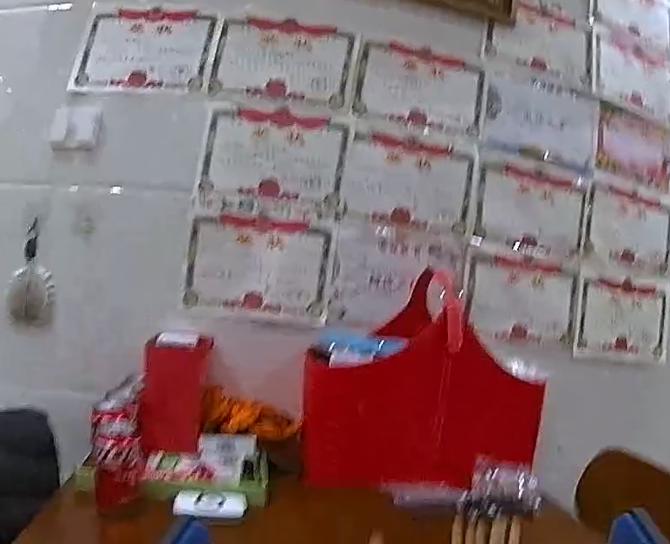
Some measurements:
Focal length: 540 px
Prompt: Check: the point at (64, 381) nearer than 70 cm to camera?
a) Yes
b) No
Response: b)

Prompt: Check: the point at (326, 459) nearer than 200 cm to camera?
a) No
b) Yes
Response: b)

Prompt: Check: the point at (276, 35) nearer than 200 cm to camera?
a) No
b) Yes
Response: b)

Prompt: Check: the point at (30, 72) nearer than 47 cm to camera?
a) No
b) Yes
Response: a)

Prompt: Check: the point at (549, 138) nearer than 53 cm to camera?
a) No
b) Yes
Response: a)

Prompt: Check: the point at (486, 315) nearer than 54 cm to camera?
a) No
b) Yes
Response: a)

